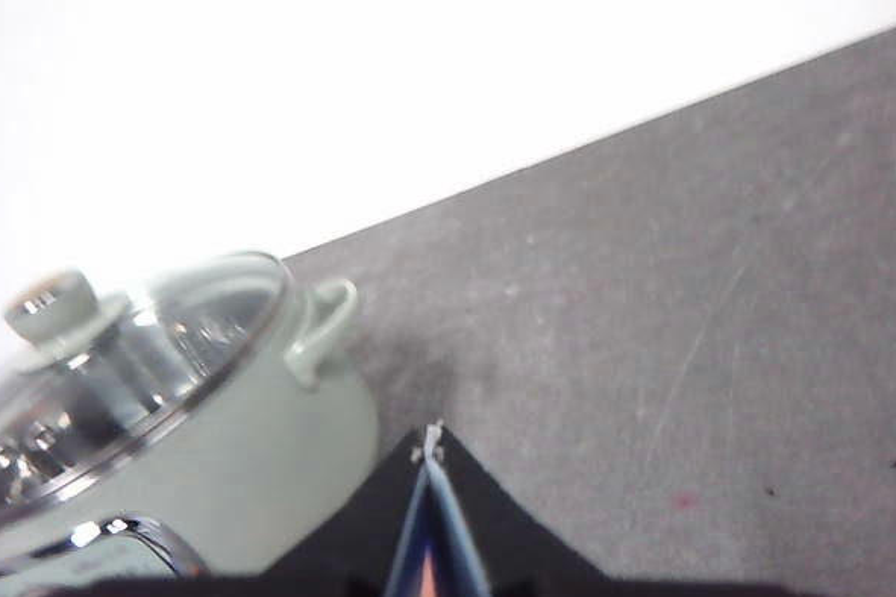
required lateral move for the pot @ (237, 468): left
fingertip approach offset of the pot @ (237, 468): 16.2 centimetres
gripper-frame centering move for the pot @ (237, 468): 9.1 centimetres left and 11.5 centimetres down
